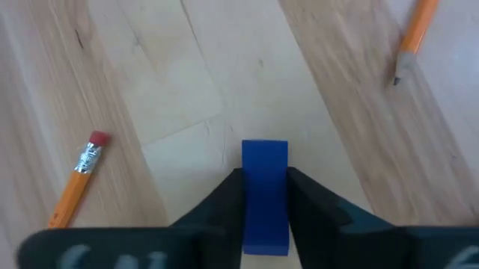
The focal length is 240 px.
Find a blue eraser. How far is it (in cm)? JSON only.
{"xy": [265, 152], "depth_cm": 8.7}
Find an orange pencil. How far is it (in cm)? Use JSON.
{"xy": [67, 205], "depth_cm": 9.1}
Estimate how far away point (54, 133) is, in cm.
9.2
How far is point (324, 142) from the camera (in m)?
0.085
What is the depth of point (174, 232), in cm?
3.5
